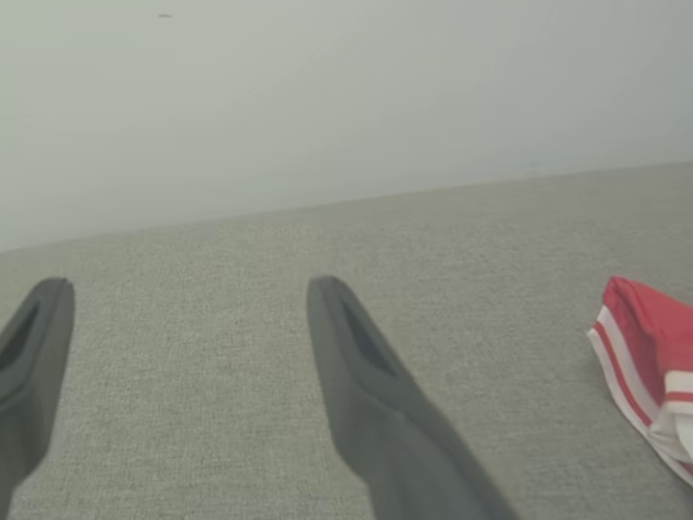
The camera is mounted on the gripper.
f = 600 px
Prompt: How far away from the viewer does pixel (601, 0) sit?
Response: 634mm.

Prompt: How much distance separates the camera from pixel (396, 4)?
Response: 605mm.

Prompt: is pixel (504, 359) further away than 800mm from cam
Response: No.

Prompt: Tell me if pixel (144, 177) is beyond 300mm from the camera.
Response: Yes.

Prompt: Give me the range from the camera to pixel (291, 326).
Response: 349mm.

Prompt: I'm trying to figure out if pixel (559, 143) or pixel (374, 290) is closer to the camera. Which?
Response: Pixel (374, 290).

